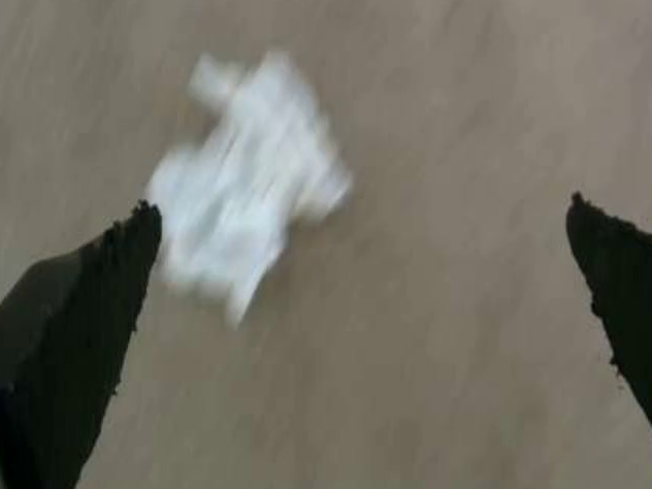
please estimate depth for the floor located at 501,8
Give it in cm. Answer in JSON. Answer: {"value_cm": 33.6}
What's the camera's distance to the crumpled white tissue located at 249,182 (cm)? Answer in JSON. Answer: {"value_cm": 28.8}
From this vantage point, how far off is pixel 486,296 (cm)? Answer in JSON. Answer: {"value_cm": 29.7}
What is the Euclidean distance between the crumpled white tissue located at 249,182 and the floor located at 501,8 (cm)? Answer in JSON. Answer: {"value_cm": 19.4}
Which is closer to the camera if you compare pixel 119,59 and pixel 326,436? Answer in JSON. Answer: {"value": "pixel 326,436"}
